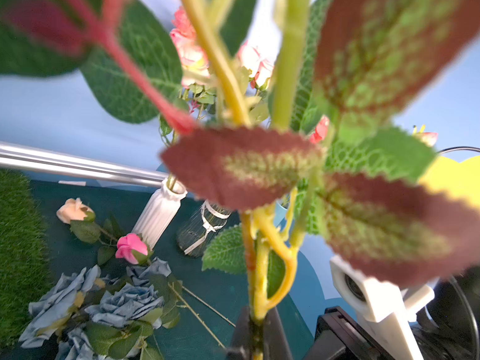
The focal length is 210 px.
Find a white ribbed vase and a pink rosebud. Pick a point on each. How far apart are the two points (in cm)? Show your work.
White ribbed vase: pixel (164, 203), depth ~ 39.0 cm
Pink rosebud: pixel (130, 242), depth ~ 36.5 cm
Gap across the image ~ 7.7 cm
Depth gap = 39.0 - 36.5 = 2.5 cm
Total distance = sqrt(gap across the image**2 + depth gap**2) = sqrt(7.7**2 + 2.5**2) = 8.1 cm
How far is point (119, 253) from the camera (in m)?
0.360
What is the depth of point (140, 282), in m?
0.332
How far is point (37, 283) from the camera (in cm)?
31.4
